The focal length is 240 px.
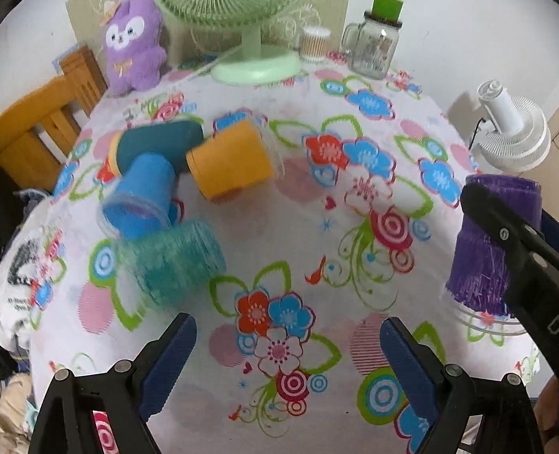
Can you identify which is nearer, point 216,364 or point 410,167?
point 216,364

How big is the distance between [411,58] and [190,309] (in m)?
0.73

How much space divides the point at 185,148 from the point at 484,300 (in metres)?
0.28

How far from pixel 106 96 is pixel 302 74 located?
1.384 ft

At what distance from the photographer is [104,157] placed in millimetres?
293

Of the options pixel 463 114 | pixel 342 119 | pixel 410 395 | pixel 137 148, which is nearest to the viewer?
pixel 410 395

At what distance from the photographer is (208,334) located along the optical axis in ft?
0.63

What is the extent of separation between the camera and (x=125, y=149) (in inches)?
8.91

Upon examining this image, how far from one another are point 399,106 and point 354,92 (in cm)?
8.4

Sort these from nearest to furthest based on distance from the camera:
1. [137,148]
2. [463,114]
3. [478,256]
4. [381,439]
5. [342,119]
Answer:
[478,256]
[381,439]
[137,148]
[342,119]
[463,114]

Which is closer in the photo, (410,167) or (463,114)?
(410,167)

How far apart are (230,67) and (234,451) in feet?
1.76

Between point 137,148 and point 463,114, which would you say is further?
point 463,114

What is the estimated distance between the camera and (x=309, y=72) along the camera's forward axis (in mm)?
392

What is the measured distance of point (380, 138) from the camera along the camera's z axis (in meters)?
0.31

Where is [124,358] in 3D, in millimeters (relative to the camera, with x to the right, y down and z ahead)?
(-152, 122, 175)

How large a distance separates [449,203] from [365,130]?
6.09 inches

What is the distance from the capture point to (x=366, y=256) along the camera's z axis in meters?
0.23

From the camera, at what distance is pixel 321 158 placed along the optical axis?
11.22 inches

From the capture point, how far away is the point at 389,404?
16.1cm

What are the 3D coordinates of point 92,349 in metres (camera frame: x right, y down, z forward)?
(-0.199, 0.121, 0.174)

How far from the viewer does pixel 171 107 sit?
0.34m

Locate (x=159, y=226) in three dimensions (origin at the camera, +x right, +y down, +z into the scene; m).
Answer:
(-0.107, -0.002, 0.198)
